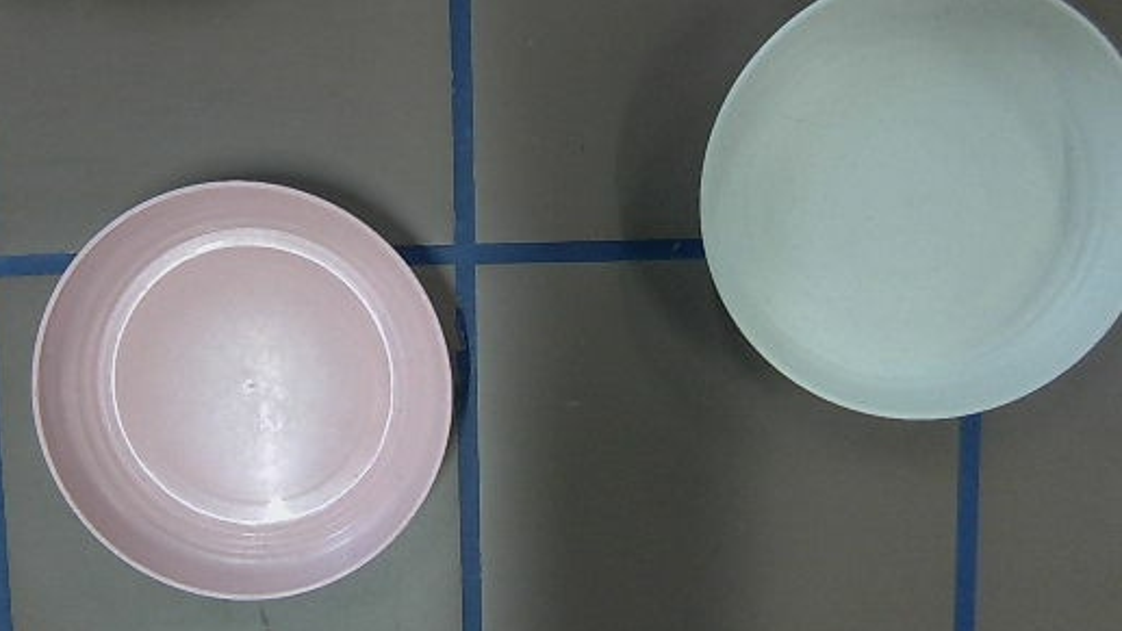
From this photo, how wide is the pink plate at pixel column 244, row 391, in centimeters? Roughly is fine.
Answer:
20 cm.
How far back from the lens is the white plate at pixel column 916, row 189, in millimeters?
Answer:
468 mm.
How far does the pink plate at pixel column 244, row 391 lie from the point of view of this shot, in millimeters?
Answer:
501 mm.
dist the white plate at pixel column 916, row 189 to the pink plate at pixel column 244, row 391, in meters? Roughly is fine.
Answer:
0.34 m.
